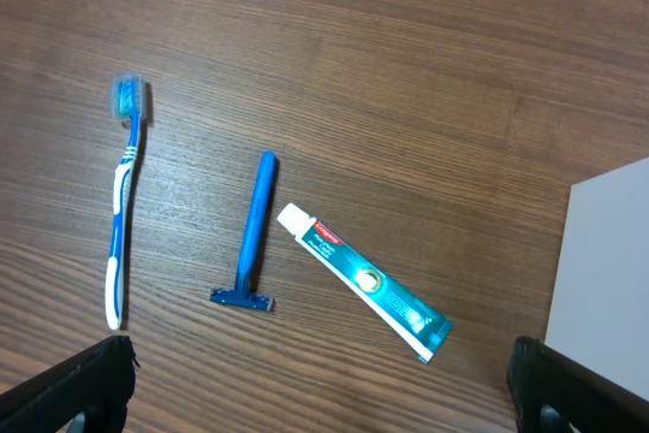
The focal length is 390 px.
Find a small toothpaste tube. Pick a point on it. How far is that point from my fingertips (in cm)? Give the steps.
Where the fingertips would meet: pixel (319, 355), depth ≈ 9.5 cm
Small toothpaste tube: pixel (415, 320), depth ≈ 26.8 cm
Forward = object depth - fingertip depth = 26.8 - 9.5 = 17.3 cm
Right of the fingertips ≈ 6.4 cm
Down from the fingertips ≈ 3.7 cm
Straight-line distance = √(forward² + right² + down²) = √(17.3² + 6.4² + 3.7²) = 18.8 cm
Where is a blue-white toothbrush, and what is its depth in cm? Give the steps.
Location: (126, 104)
Opposite edges: (121, 324), (129, 73)
Size in the image = √((129 - 121)² + (324 - 73)²) = 251 px
Actual size ≈ 18.5 cm
Depth = focal length · actual size / size in the image = 390 · 18.5 / 251 = 28.7 cm
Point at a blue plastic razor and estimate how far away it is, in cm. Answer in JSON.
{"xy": [239, 296], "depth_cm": 26.7}
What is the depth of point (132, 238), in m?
0.28
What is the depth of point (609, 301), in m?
0.22
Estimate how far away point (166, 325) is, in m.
0.27
